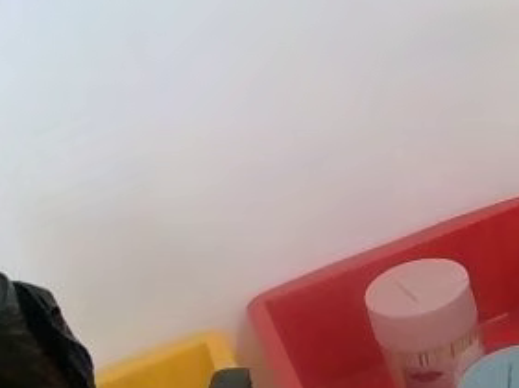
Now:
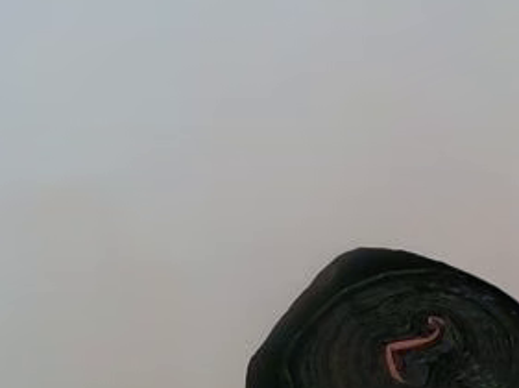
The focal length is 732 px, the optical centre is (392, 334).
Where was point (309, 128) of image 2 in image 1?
out of view
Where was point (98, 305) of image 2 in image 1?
out of view
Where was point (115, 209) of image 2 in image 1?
out of view
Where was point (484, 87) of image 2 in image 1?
out of view
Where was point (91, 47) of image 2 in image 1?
out of view
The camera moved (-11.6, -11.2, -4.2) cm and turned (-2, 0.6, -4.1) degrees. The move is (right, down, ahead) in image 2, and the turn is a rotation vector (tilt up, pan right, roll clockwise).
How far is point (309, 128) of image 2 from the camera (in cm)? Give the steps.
In image 1: out of view, so can't triangulate
Depth by eye ≈ 32.1 cm
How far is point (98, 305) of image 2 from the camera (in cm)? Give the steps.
In image 1: out of view, so can't triangulate
Depth by eye ≈ 32.6 cm
